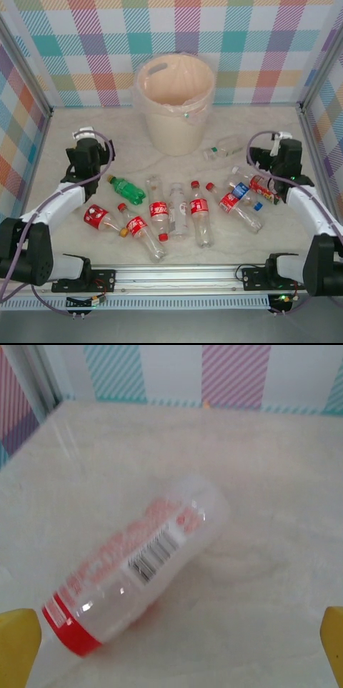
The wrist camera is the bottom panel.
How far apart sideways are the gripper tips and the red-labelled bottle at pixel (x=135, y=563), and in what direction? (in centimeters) left: 2.7 cm
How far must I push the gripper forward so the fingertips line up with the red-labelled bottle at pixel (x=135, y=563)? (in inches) 3.1 in
